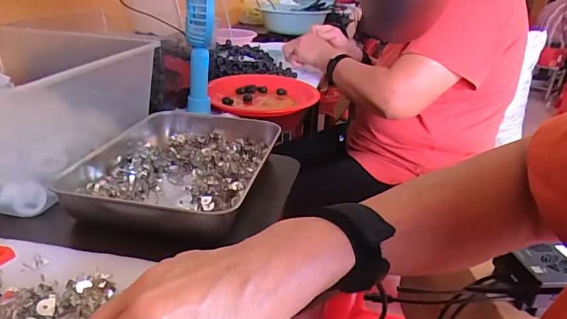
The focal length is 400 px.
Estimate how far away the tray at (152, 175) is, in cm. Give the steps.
Edge pixels: (52, 188), (280, 130)
Actual span ~ 29.2 cm
Span in pixels = sqrt((280 - 52)**2 + (188 - 130)**2) = 235 px
Distance = focal length * actual span / span in pixels = 400 * 29.2 / 235 = 49.7 cm
